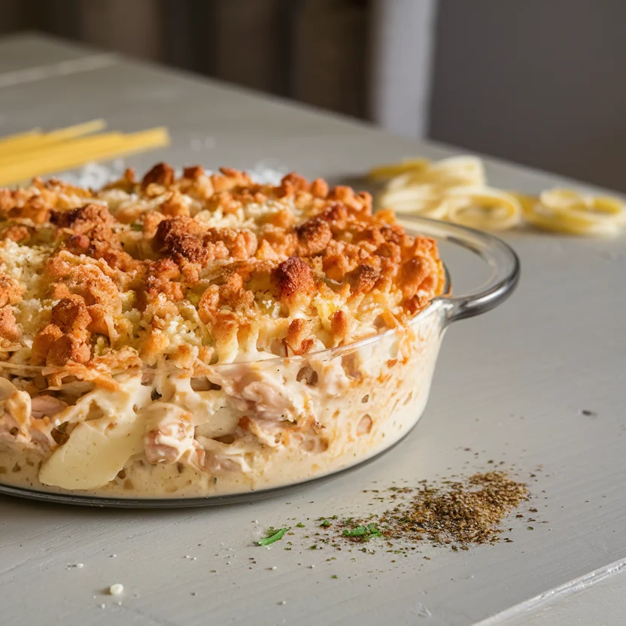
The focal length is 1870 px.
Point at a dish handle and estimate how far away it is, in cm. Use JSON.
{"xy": [483, 250], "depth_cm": 85.7}
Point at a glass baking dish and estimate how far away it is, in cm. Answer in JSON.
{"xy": [156, 407], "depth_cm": 70.5}
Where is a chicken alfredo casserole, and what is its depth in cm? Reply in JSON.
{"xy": [151, 332], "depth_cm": 72.1}
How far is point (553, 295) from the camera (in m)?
0.969
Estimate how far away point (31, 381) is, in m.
0.716
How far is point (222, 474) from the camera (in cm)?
72.9
